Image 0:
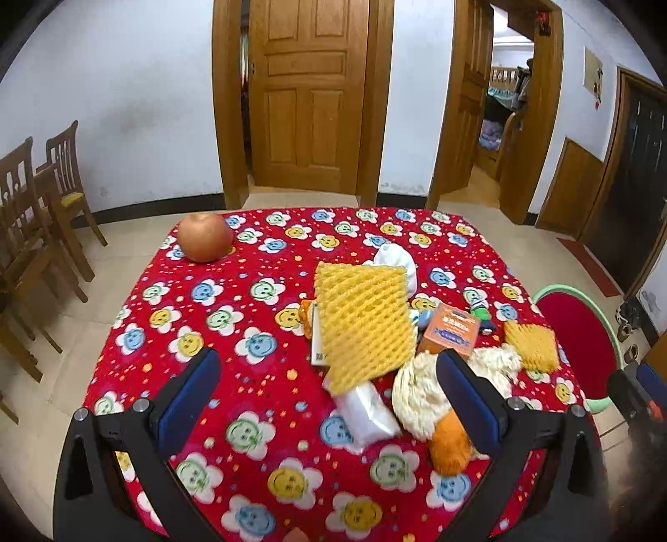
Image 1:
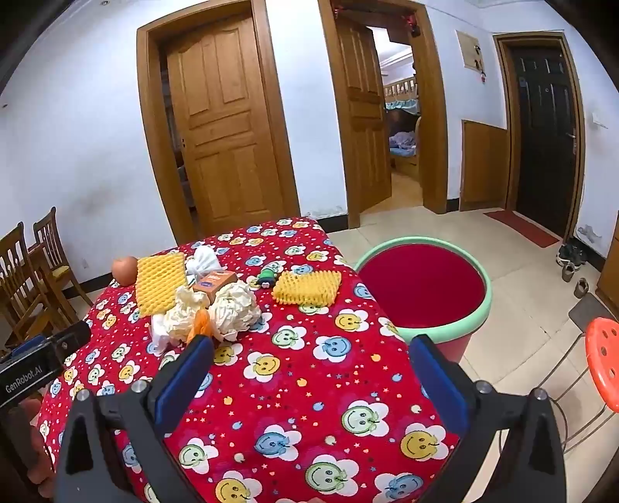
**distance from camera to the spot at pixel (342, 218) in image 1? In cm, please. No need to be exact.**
about 177 cm

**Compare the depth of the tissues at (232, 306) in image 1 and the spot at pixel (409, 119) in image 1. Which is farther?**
the spot at pixel (409, 119) in image 1

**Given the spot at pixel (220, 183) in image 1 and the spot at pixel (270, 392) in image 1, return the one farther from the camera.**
the spot at pixel (220, 183) in image 1

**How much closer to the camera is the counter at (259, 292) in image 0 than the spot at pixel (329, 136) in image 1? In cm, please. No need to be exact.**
115 cm

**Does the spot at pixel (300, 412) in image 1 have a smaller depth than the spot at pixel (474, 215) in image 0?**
yes

